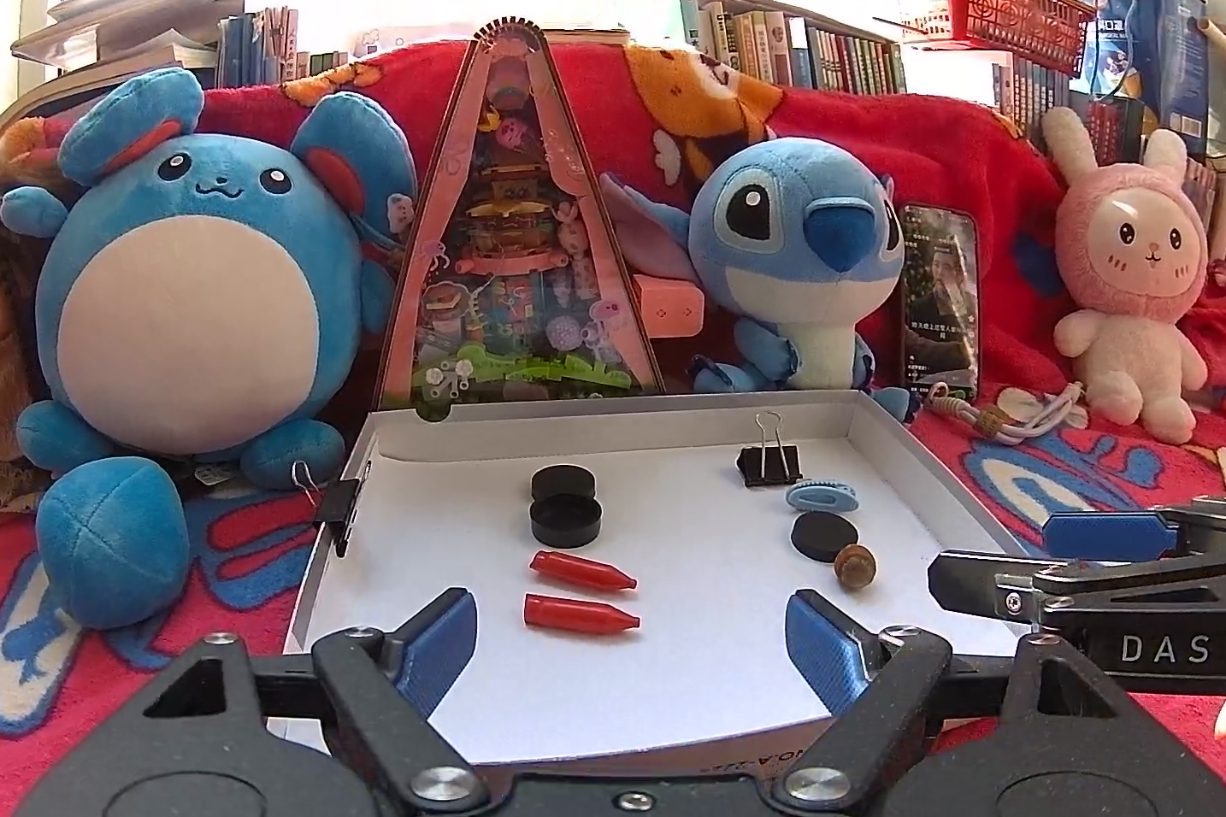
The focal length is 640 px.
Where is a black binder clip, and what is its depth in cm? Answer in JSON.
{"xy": [764, 467], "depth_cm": 35.2}
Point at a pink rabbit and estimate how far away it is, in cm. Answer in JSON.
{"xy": [1130, 235], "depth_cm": 41.3}
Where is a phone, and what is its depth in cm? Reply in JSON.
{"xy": [940, 343], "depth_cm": 47.4}
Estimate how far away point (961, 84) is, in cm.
48.5
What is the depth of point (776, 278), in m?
0.359
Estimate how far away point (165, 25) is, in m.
0.294
